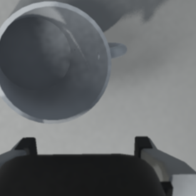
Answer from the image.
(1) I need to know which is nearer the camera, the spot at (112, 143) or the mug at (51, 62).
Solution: The mug at (51, 62) sits closer.
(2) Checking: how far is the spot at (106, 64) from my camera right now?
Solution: 18.7 cm or so.
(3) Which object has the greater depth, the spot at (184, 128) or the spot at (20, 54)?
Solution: That's the spot at (184, 128).
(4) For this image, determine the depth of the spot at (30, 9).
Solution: About 15.2 cm from the camera.
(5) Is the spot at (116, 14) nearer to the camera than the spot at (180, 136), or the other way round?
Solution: The spot at (116, 14) is closer to the camera.
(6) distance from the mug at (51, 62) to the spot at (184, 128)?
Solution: It comes to 26.4 cm.
